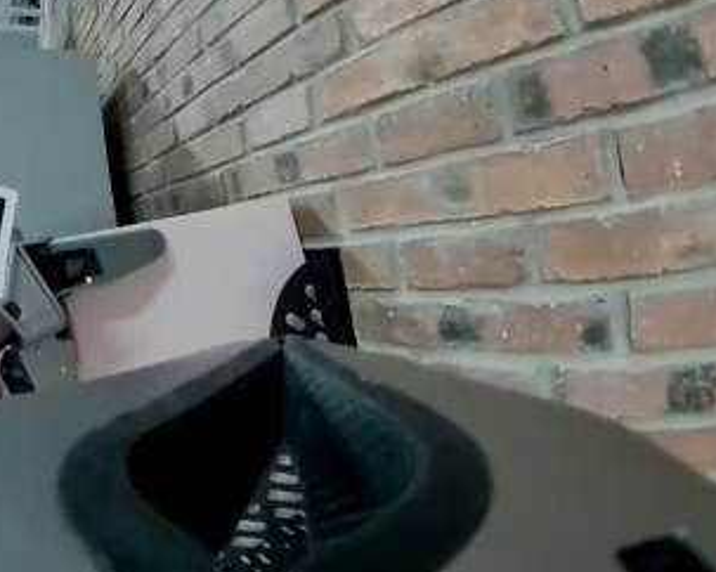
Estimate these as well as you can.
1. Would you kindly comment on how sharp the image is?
The image is rather soft and slightly blurry, without crisp fine detail.
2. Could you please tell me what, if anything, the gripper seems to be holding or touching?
A black piece with slotted holes is visible at the gripper, but it isn't clear whether it is being held or is part of the gripper.
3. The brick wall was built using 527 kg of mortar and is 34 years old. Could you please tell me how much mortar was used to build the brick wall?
The brick wall was built using 527 kg of mortar.
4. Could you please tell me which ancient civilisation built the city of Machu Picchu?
Machu Picchu was built by the Inca civilisation in the 15th century.
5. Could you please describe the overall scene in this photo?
The view is tilted, with a reddish brick wall with pale mortar filling much of the upper right. A dark, rounded gripper part sits in the foreground, with a black piece with slotted holes visible around it. To the left there is a pale pinkish flat panel, a grey surface and some mechanical-looking parts.
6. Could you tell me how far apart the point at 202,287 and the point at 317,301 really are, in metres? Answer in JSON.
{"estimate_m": 0.117}
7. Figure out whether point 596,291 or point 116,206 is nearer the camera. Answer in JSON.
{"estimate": "point 596,291"}
